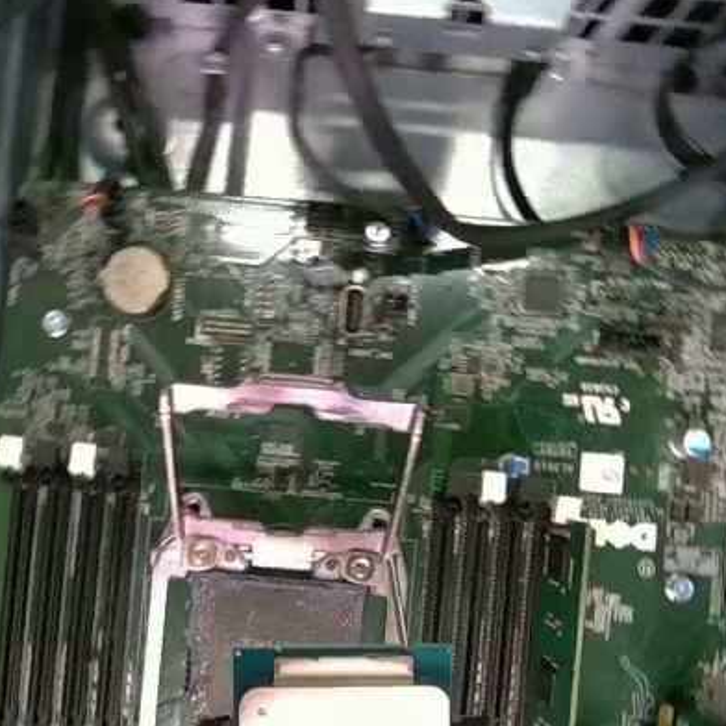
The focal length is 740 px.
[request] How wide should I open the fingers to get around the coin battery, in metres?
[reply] I'd estimate 0.022 meters.
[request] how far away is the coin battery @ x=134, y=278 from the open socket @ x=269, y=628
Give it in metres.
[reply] About 0.111 meters apart.
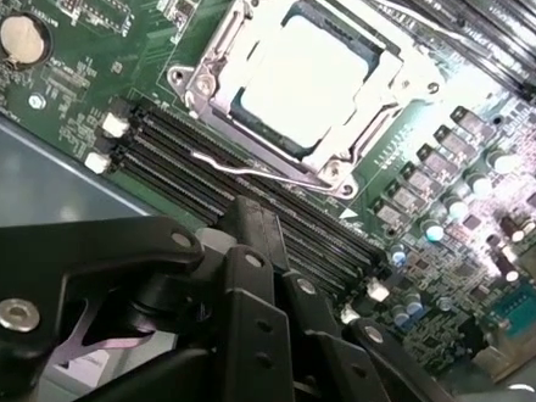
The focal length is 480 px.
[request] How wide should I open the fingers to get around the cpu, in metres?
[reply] I'd estimate 0.045 meters.
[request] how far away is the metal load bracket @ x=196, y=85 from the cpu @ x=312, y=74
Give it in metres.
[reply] About 0.050 meters apart.
